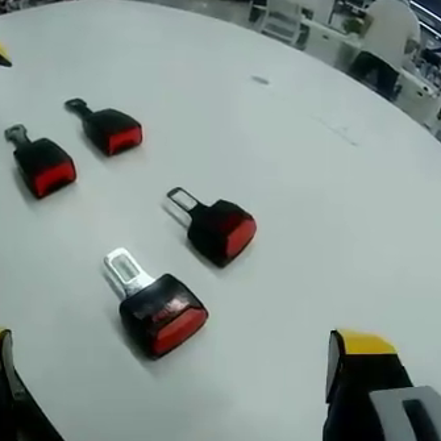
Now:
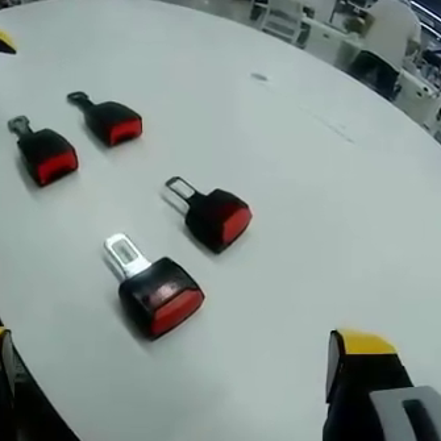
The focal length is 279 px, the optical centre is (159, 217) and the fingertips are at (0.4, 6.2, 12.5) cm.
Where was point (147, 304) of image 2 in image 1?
[149, 324]
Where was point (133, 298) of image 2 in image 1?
[135, 317]
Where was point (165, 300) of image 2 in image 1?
[167, 320]
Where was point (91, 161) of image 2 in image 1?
[90, 170]
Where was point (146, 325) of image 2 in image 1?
[148, 345]
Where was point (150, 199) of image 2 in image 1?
[152, 210]
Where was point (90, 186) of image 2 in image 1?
[89, 196]
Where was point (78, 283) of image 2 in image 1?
[77, 299]
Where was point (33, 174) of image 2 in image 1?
[30, 186]
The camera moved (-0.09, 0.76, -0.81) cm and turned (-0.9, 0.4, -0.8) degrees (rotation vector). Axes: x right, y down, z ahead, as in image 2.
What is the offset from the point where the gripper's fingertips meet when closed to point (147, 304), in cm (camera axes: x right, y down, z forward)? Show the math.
Match in image 1: (149, 324)
Lens distortion: too large to triangulate
Depth ≈ 18.7 cm
Right of the camera ≈ -0.9 cm
Down from the camera ≈ 6.0 cm
Offset = (right, down, depth) - fingertips = (-0.9, 6.0, 18.7) - (0.4, 6.2, 12.5) = (-1.3, -0.2, 6.2) cm
If I closed now, would that point be between the fingertips? no
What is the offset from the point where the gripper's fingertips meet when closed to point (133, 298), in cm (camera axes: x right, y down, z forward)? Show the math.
Match in image 1: (135, 317)
Lens distortion: too large to triangulate
Depth ≈ 19.2 cm
Right of the camera ≈ -1.9 cm
Down from the camera ≈ 5.7 cm
Offset = (right, down, depth) - fingertips = (-1.9, 5.7, 19.2) - (0.4, 6.2, 12.5) = (-2.3, -0.5, 6.7) cm
If I closed now, would that point be between the fingertips? no
